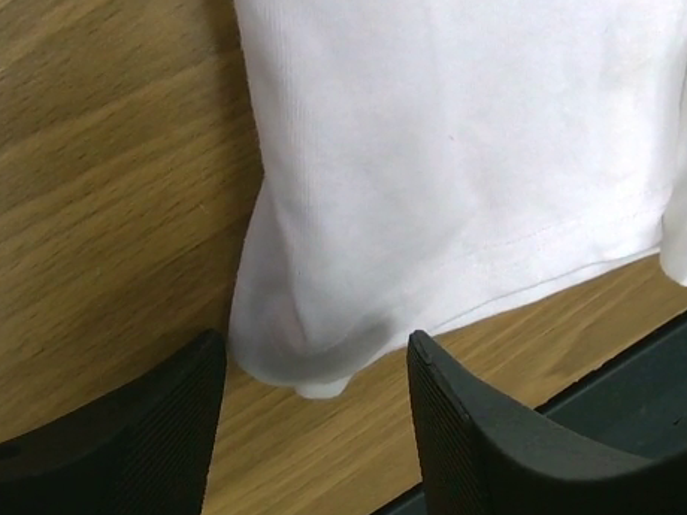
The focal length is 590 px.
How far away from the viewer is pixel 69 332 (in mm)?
134

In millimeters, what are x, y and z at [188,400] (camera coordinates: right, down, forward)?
(-29, 27, 110)

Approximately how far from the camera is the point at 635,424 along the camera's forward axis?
268 mm

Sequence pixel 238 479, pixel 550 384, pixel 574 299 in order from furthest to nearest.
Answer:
pixel 550 384 → pixel 574 299 → pixel 238 479

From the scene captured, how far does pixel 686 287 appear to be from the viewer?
0.757ft

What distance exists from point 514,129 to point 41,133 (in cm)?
10.9

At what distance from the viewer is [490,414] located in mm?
89

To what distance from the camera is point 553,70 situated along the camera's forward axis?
5.75 inches

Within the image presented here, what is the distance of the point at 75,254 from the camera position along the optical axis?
0.13m

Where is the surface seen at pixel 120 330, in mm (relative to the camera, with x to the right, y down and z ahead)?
(-54, 18, 139)

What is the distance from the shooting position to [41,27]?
0.340 feet

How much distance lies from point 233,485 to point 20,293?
0.304 feet

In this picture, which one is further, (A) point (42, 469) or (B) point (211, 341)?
(B) point (211, 341)

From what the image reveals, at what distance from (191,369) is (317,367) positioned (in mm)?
39

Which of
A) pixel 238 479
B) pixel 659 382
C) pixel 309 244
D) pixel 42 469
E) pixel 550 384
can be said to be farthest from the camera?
pixel 659 382

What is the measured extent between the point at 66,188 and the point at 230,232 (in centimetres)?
3.7

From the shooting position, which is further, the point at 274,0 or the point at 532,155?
the point at 532,155

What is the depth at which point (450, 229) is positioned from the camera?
0.15 metres

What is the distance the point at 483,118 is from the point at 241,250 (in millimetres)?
68

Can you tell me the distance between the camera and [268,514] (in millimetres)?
196

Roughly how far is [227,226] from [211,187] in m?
0.01

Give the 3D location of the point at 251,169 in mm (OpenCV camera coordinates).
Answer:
(-21, -20, 133)

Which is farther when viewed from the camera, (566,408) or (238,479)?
(566,408)
